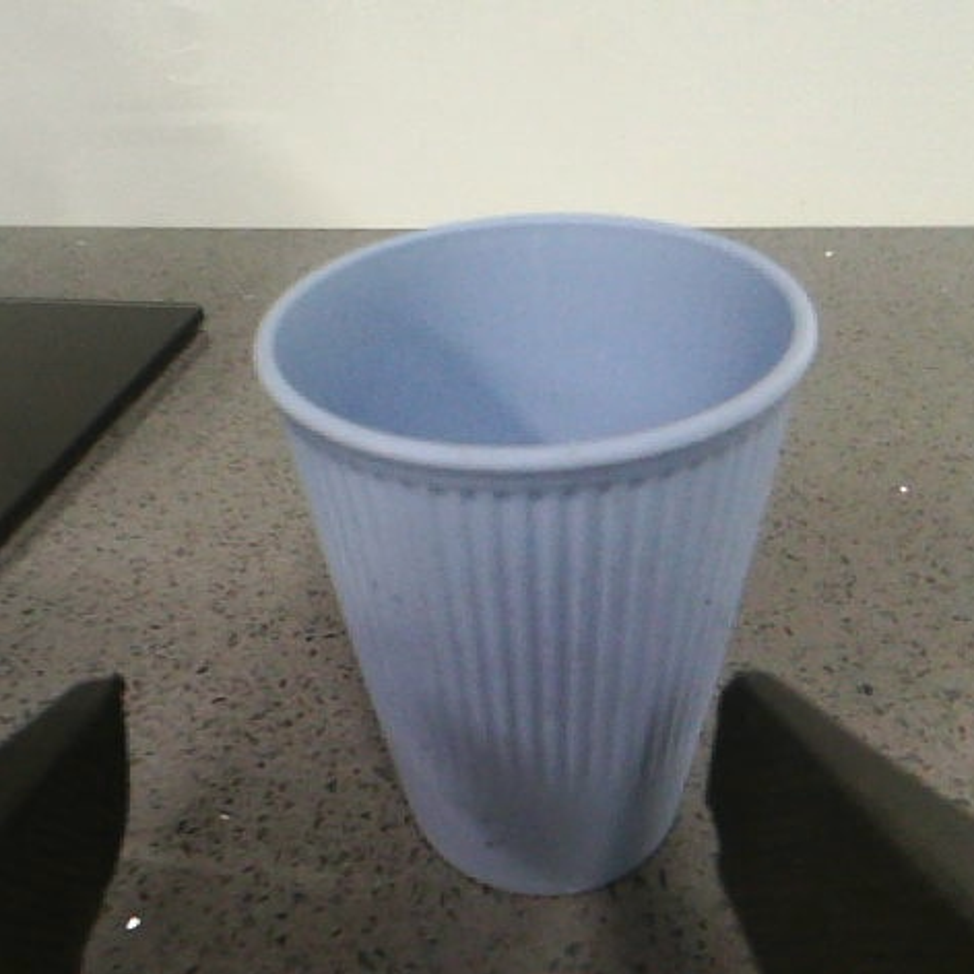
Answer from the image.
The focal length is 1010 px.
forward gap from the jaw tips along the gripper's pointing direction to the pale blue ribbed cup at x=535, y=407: 9.3cm
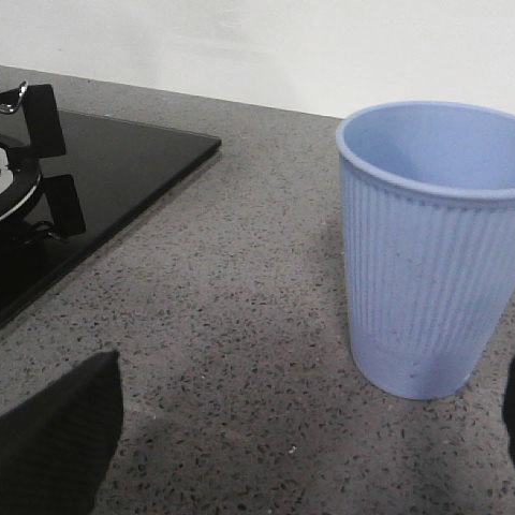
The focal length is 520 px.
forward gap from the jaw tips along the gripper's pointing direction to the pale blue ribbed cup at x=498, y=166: 10.8cm
